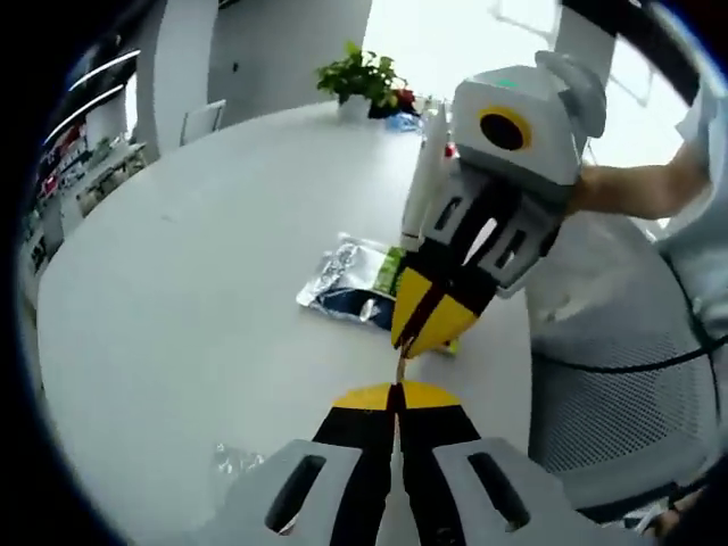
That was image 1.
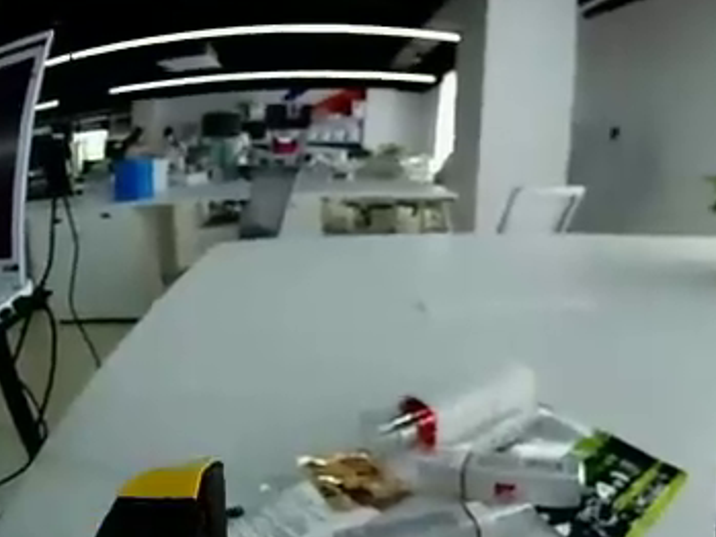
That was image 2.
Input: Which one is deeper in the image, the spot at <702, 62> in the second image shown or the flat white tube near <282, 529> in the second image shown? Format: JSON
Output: {"value": "spot at <702, 62> in the second image shown"}
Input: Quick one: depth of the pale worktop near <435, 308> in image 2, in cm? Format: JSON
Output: {"value_cm": 64.2}
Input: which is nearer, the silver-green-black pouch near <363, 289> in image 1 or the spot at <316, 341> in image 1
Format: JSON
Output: {"value": "spot at <316, 341> in image 1"}
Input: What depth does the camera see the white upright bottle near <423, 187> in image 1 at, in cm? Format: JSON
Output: {"value_cm": 22.2}
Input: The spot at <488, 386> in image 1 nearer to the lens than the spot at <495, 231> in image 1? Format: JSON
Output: {"value": false}
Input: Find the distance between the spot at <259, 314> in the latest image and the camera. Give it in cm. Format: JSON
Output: {"value_cm": 63.4}
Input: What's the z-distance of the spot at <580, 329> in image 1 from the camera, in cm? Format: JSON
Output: {"value_cm": 19.3}
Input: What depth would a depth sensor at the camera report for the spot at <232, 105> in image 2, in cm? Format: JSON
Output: {"value_cm": 554.3}
